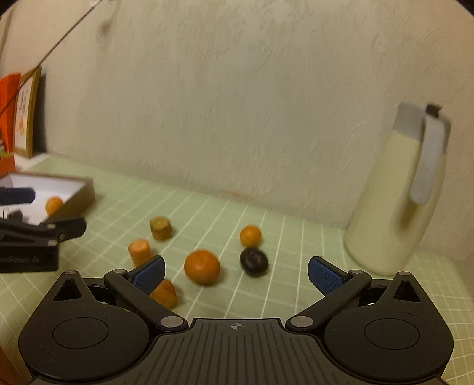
Q1. the small orange fruit @ (201, 264), width
A1. 1.7 inches.

Q2. the dark fruit @ (254, 261), width
A2. 1.5 inches.

Q3. distance camera the small orange fruit @ (201, 264)
A3. 9.8 inches.

